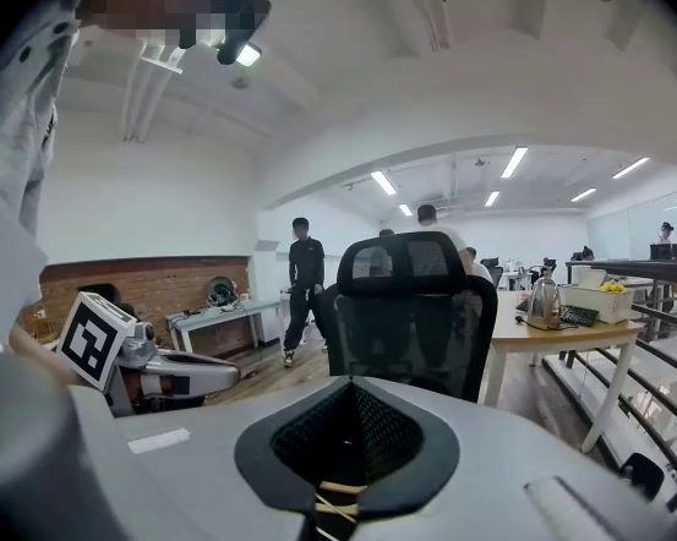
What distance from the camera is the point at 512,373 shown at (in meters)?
1.128

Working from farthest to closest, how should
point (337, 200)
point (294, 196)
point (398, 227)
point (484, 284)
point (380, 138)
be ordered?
point (398, 227)
point (337, 200)
point (294, 196)
point (380, 138)
point (484, 284)

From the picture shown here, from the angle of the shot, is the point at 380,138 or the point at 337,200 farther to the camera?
the point at 337,200

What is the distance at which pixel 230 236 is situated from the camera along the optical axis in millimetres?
2428

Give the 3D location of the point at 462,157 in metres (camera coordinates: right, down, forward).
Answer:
(2.531, -2.440, 3.125)

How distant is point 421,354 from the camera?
17.38 inches

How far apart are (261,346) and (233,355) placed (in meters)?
0.453

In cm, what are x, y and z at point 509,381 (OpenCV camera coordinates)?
(146.9, 93.8, 105.3)

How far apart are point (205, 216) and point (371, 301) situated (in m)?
2.580

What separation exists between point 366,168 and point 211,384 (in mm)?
2143

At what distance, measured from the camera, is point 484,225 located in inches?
174.16

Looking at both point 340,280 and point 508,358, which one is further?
point 508,358

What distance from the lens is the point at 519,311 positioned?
0.727 meters

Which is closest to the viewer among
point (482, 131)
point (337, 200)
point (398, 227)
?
point (482, 131)

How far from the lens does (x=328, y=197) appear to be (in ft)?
14.252

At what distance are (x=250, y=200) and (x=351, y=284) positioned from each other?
2.810m

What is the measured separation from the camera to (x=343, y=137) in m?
1.883

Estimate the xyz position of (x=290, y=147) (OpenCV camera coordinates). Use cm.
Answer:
(-67.3, -169.7, 231.4)

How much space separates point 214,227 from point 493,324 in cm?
287.9

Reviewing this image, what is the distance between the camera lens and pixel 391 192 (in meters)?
4.136

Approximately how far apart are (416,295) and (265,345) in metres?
2.806

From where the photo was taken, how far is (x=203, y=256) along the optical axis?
220.6 centimetres
